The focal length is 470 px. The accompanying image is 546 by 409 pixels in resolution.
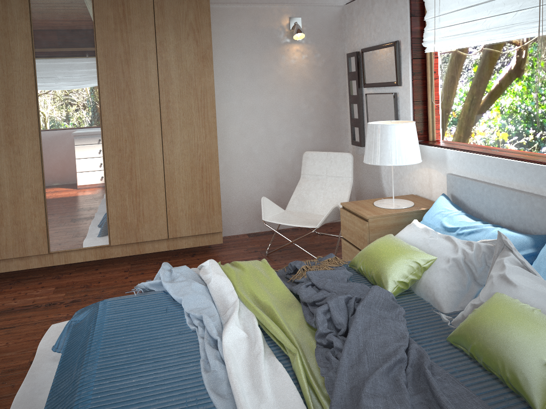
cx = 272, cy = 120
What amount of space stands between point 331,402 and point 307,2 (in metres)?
3.77

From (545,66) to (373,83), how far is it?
65.4 inches

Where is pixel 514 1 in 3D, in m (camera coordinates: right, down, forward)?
(1.39, -0.68, 2.68)

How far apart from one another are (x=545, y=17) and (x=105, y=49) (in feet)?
9.59

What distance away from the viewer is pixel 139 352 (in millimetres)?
1932

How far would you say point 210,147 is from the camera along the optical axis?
12.4 feet

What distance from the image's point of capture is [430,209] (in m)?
2.99

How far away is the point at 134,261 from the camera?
388 cm

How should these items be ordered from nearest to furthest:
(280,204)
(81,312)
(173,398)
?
(173,398)
(81,312)
(280,204)

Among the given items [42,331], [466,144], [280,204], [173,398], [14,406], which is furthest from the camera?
[280,204]

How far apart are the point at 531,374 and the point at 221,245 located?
9.90 feet

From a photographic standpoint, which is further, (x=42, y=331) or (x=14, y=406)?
(x=42, y=331)

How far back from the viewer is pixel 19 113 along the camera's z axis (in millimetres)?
3399

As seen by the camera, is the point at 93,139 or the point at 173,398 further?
the point at 93,139

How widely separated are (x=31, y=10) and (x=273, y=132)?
230cm

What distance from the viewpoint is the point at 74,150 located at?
3522 mm

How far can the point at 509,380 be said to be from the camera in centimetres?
154

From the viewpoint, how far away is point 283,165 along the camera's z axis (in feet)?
15.0

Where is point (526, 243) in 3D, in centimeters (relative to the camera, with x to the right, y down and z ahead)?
(126, 61, 231)

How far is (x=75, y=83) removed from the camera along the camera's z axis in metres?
3.50

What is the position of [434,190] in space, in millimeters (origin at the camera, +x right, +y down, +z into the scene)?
(1167, 509, 3367)

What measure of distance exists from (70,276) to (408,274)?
264 centimetres

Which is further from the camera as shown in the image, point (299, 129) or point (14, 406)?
point (299, 129)
